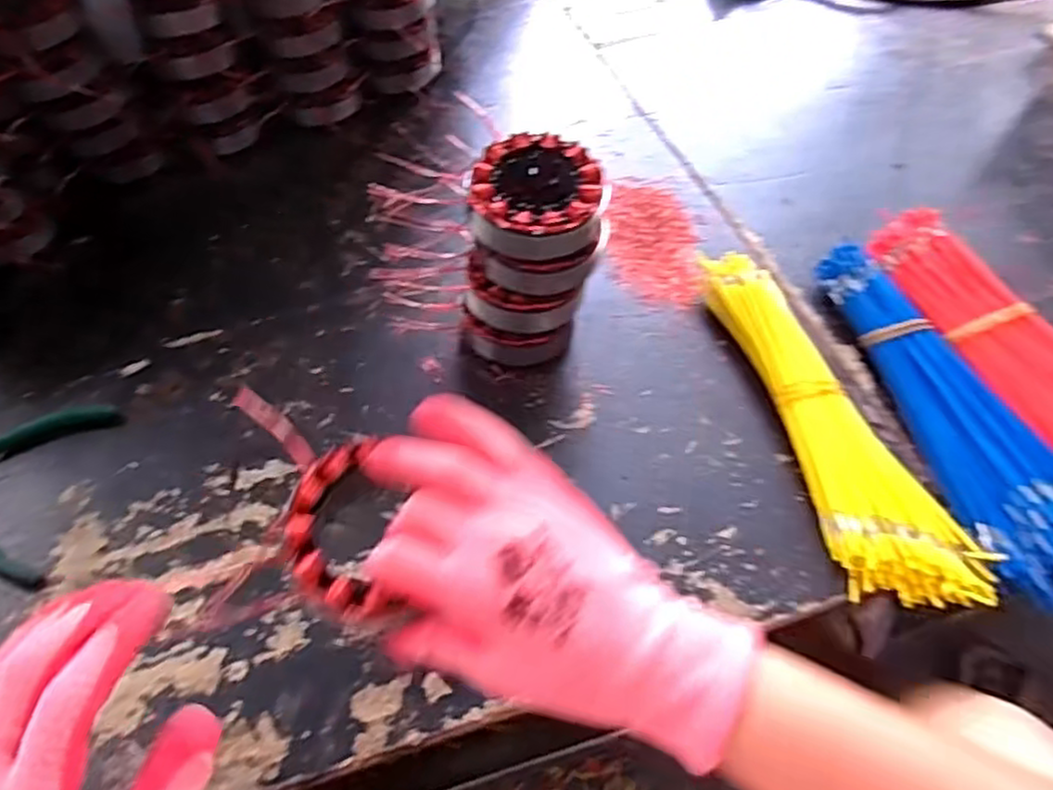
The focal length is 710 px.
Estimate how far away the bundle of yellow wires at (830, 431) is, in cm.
48.7
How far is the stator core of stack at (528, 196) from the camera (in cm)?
46.2
